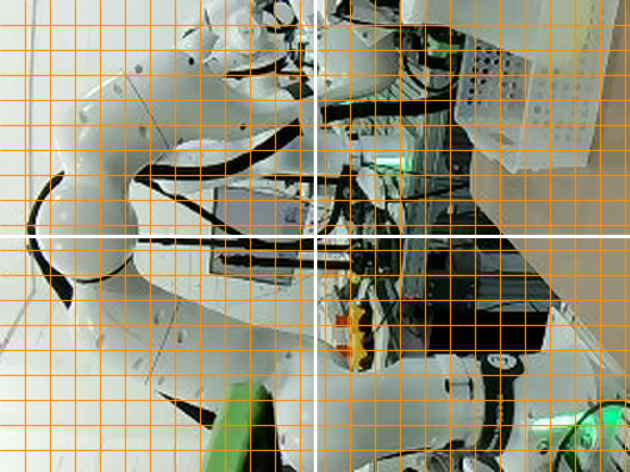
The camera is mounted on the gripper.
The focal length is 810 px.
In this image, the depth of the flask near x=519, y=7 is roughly 0.72 m.
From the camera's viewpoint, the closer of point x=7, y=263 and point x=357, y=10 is point x=357, y=10.
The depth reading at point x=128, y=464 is 3.26 m.
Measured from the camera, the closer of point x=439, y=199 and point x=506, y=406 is point x=506, y=406.
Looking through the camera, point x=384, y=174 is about 2.01 m away.
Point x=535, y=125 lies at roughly 0.68 m from the camera.
